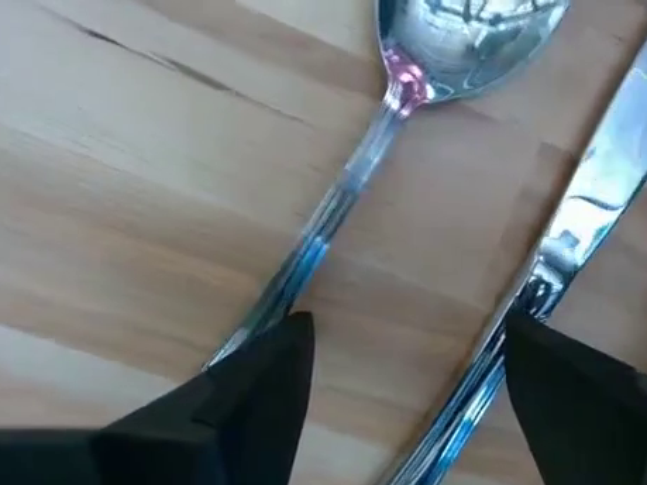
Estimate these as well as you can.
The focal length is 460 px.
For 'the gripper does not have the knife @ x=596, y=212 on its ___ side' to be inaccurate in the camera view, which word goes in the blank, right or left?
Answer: Right
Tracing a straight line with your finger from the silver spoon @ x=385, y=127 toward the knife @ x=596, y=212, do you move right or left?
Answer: Right
